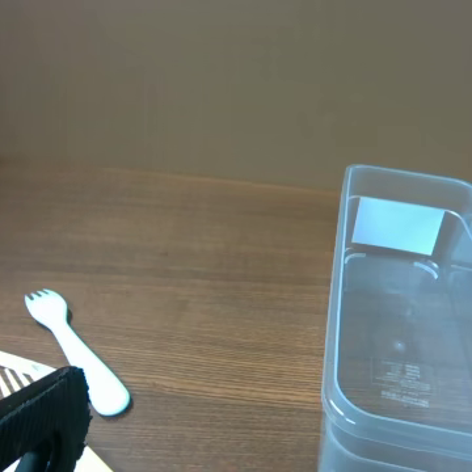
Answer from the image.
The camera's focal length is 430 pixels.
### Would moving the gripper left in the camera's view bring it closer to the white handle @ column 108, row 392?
yes

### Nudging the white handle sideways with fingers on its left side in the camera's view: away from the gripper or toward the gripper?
toward the gripper

